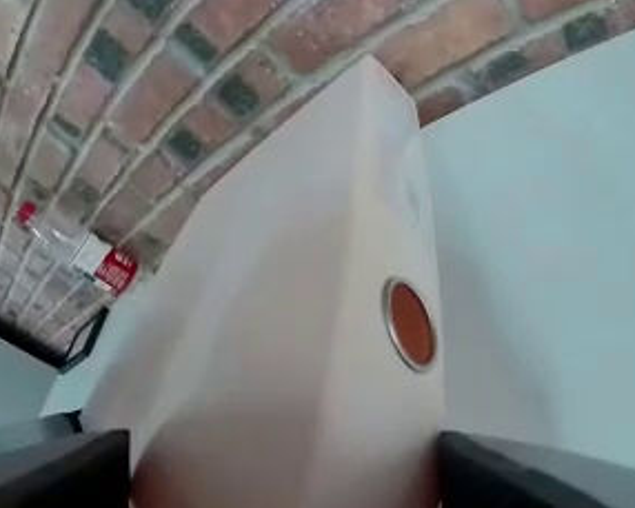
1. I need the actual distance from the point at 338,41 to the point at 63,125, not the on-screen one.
About 31 centimeters
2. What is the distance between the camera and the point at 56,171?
About 36 centimeters
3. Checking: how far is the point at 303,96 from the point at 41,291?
About 74 centimeters
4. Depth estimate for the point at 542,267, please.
About 18 centimeters
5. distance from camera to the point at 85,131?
About 32 centimeters
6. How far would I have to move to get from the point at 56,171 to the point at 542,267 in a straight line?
About 52 centimeters
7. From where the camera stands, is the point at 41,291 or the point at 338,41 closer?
The point at 338,41
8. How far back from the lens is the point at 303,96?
About 29 centimeters
